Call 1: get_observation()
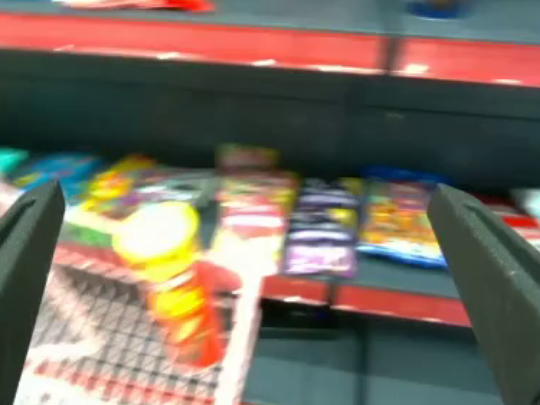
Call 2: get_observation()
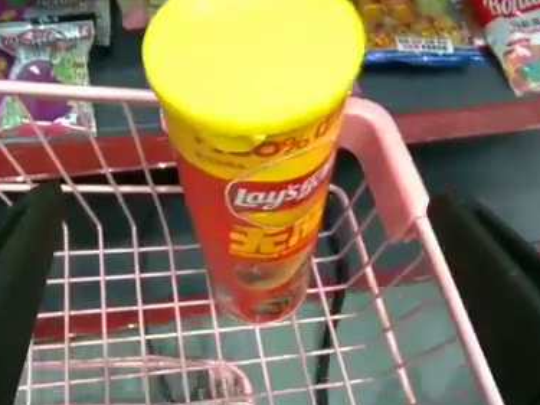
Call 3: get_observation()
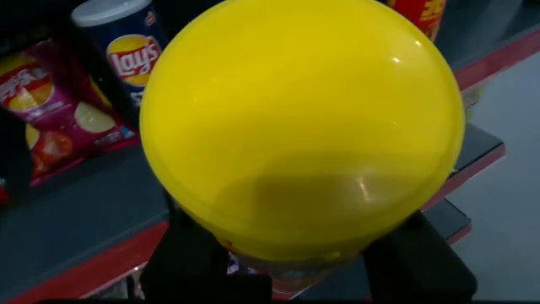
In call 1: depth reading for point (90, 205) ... 0.881 m.
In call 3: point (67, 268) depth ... 0.300 m.
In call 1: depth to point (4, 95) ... 0.947 m.
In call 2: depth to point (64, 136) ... 0.481 m.
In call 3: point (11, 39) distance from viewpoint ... 0.382 m.
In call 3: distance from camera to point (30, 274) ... 0.304 m.
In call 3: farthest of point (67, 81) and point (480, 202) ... Point (480, 202).
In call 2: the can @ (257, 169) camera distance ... 0.160 m.
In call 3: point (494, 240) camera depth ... 1.135 m.
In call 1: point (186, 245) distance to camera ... 0.432 m.
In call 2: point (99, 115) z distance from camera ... 0.525 m.
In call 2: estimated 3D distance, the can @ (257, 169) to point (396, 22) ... 0.546 m.
